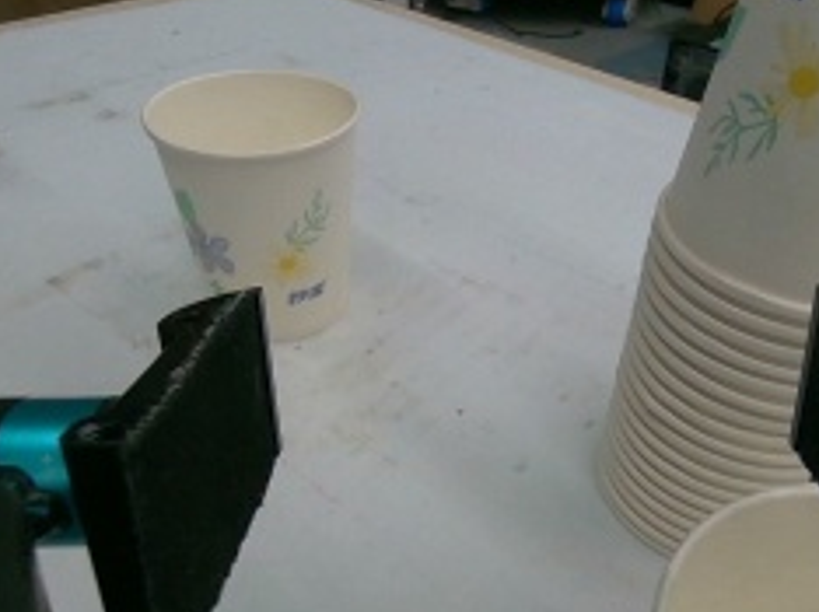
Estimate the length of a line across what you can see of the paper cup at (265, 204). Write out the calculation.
Actual size ≈ 5.8 cm
Opposite edges: (176, 204), (348, 204)
Size in the image = 348 - 176 = 172 px
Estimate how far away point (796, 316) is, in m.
0.161
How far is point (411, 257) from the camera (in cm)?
33.8
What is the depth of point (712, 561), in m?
0.136
